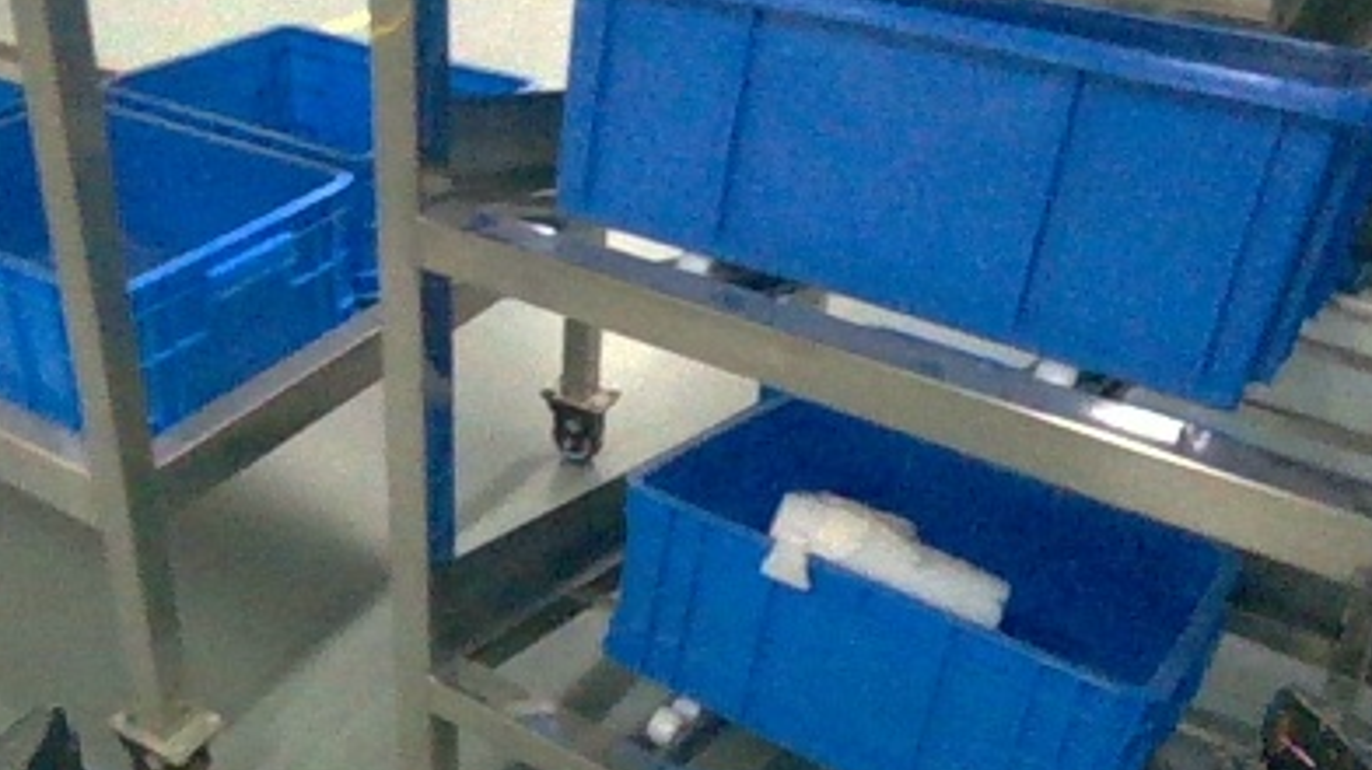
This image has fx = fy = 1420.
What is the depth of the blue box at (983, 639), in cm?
105.2
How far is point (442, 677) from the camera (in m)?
1.160
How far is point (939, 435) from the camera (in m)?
0.782
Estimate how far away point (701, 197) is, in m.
0.887
